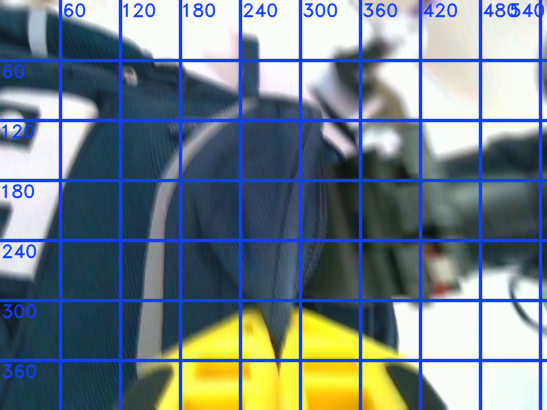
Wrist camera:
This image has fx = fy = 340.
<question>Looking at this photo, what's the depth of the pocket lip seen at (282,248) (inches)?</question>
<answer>3.6 inches</answer>
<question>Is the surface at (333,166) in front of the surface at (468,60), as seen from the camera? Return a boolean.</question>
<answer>True</answer>
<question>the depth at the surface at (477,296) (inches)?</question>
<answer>15.7 inches</answer>
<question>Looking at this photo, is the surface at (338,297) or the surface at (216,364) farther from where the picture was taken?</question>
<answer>The surface at (338,297)</answer>
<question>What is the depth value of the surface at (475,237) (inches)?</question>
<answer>5.3 inches</answer>
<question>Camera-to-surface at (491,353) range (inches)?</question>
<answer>14.9 inches</answer>
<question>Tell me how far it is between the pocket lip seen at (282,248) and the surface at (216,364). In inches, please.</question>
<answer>1.3 inches</answer>
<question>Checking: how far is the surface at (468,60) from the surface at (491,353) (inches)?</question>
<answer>16.4 inches</answer>
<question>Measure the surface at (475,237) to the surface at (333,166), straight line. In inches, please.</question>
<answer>2.5 inches</answer>
